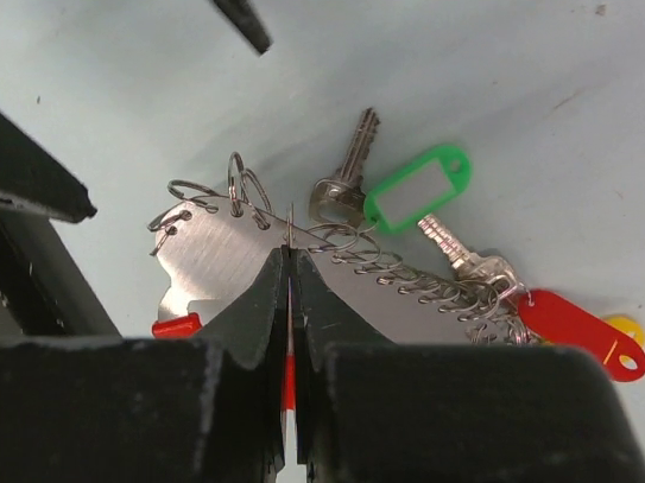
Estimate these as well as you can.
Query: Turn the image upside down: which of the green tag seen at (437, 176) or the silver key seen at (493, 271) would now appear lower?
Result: The green tag
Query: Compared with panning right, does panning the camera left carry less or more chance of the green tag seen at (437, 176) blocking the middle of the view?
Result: Less
